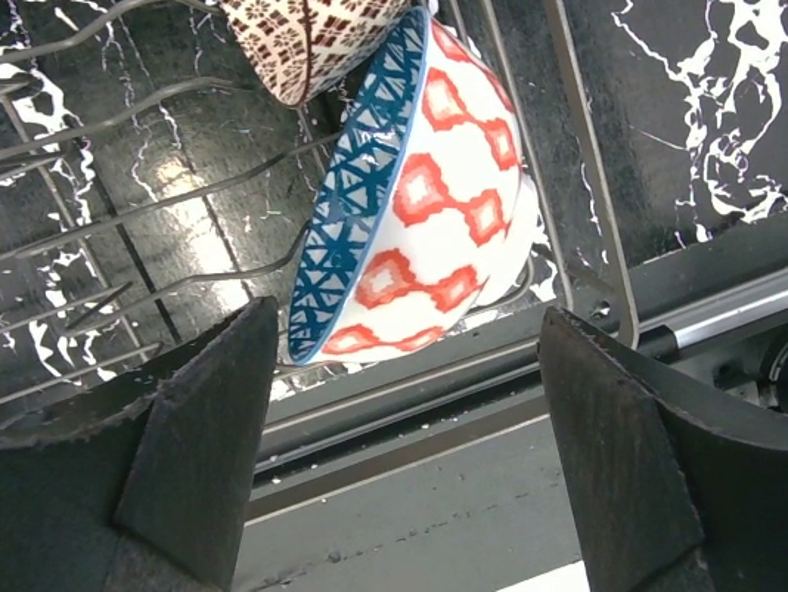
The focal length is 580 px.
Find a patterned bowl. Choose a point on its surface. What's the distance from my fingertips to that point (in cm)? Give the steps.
Where the fingertips would meet: at (404, 319), depth ~ 14.9 cm
Patterned bowl: at (413, 207), depth ~ 13.7 cm
Ahead = object depth - fingertip depth = 13.7 - 14.9 = -1.2 cm
Right of the fingertips ~ 0.2 cm
Down from the fingertips ~ -2.8 cm
Straight-line distance = sqrt(ahead**2 + right**2 + down**2) = sqrt((-1.2)**2 + 0.2**2 + (-2.8)**2) = 3.1 cm
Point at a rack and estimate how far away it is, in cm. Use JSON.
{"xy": [105, 307], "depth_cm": 27.8}
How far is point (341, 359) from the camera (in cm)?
16.1
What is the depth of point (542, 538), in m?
0.33
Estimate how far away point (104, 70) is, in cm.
25.0
